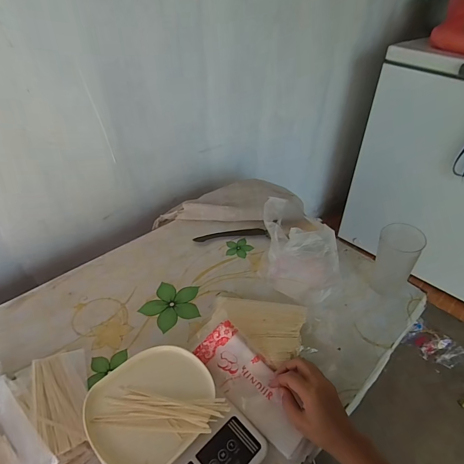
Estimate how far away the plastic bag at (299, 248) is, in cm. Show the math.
Opposite edges: (298, 198), (298, 301)
Real size ~ 20.0 cm
Apparent size = 301 - 198 = 103 px
Focal length ~ 310 px
Depth = focal length * real size / apparent size = 310 * 20.0 / 103 = 60.2 cm
